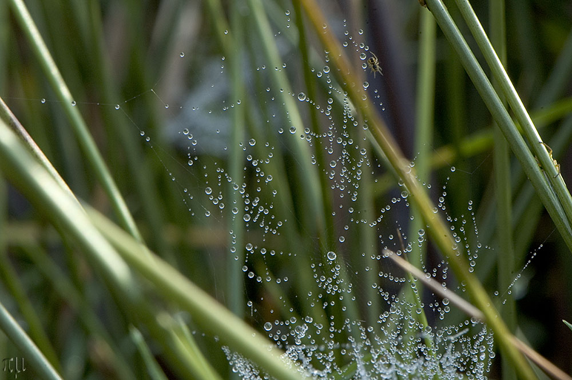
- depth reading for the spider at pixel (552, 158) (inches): 8
